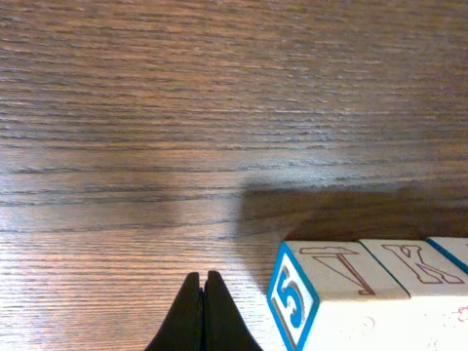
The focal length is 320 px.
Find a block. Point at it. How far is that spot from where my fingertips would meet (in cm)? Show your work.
Where the fingertips would meet: pixel (204, 288), depth ~ 9.5 cm
Block: pixel (338, 302), depth ~ 9.1 cm
Ahead = object depth - fingertip depth = 9.1 - 9.5 = -0.4 cm
Right of the fingertips ~ 3.9 cm
Down from the fingertips ~ 0.3 cm
Distance = sqrt(ahead**2 + right**2 + down**2) = sqrt((-0.4)**2 + 3.9**2 + 0.3**2) = 3.9 cm
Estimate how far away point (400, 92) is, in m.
0.099
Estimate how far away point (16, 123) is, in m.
0.086
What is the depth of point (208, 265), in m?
0.116
